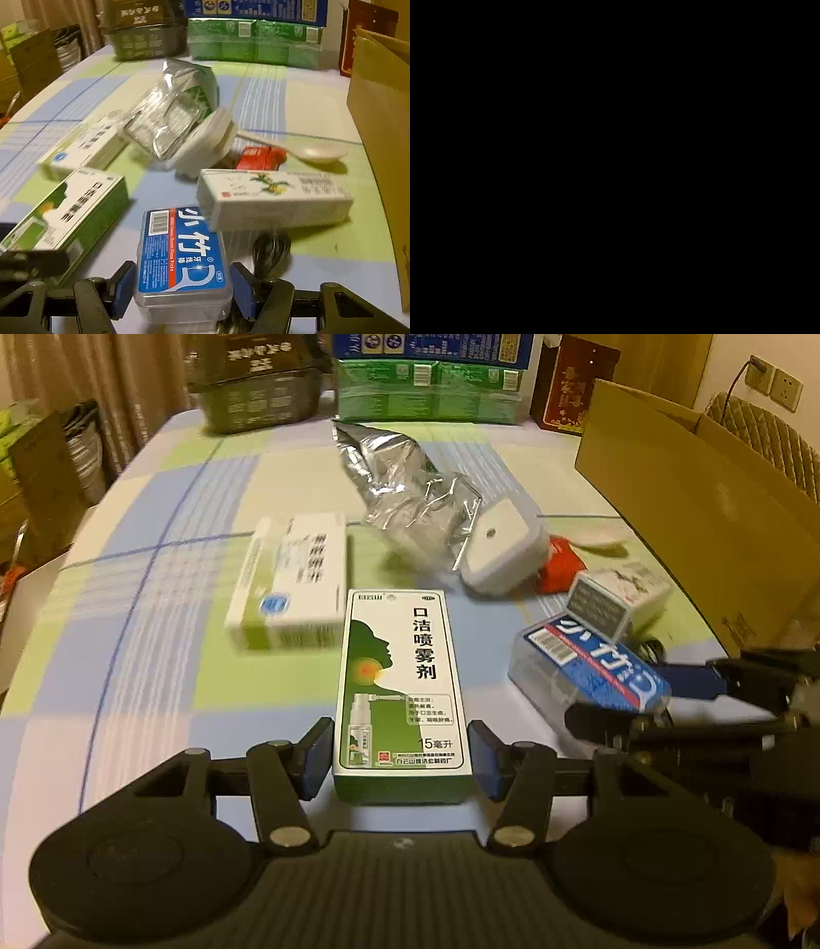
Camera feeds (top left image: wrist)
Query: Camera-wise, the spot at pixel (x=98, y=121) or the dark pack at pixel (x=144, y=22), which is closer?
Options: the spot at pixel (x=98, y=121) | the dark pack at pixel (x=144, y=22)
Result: the spot at pixel (x=98, y=121)
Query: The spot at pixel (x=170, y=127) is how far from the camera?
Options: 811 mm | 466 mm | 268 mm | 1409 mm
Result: 268 mm
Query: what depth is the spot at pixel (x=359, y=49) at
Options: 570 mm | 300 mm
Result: 300 mm
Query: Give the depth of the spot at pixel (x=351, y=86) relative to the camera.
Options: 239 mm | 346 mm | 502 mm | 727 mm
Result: 346 mm
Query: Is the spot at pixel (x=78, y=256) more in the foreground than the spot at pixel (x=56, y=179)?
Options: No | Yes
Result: Yes
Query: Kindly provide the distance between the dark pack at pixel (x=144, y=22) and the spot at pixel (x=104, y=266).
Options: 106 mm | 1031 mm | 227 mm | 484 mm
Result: 484 mm
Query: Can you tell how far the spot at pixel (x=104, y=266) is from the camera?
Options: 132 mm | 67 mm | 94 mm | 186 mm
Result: 186 mm
